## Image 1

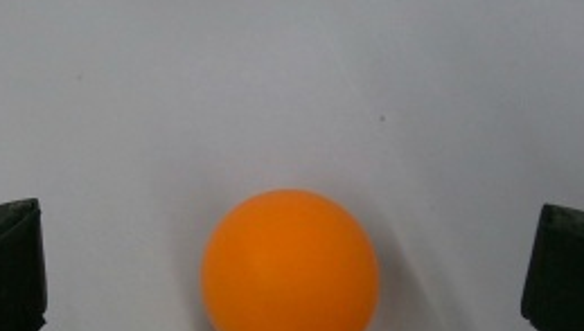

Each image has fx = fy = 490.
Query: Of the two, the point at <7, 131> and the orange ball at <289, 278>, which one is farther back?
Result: The point at <7, 131>.
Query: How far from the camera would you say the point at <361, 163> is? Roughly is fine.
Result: Approximately 6 inches.
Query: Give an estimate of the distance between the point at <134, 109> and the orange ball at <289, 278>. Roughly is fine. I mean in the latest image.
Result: Approximately 4 inches.
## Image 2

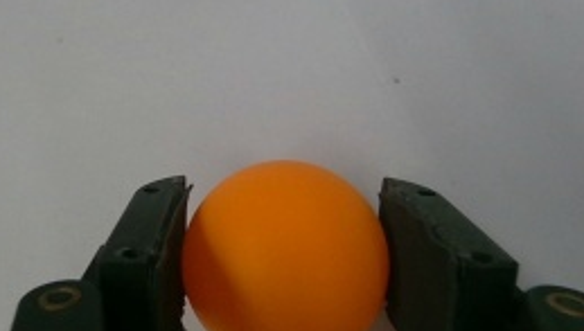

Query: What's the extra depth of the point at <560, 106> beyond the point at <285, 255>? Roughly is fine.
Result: Approximately 2 inches.
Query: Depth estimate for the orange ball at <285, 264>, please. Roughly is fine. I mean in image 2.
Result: Approximately 3 inches.
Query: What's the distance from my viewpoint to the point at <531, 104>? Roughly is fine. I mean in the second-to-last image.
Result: Approximately 6 inches.
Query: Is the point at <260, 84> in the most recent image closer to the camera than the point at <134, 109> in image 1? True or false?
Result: True.
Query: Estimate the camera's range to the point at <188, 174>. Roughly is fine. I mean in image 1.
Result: Approximately 6 inches.
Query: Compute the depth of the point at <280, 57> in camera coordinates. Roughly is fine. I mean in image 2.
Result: Approximately 6 inches.
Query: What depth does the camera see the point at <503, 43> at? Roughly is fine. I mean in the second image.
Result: Approximately 5 inches.
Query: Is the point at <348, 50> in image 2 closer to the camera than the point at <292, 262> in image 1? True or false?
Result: False.
